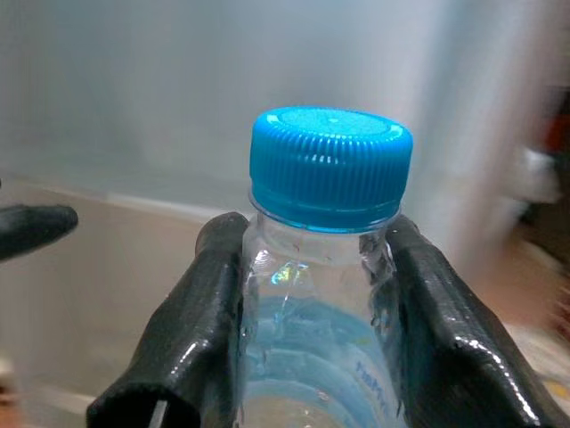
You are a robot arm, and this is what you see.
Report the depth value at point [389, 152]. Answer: 62 millimeters
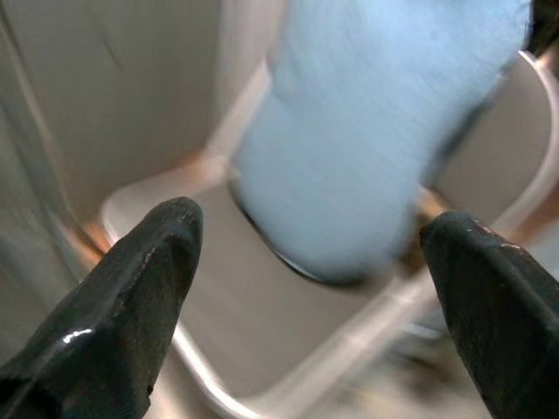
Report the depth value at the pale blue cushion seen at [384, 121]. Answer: 405 millimeters
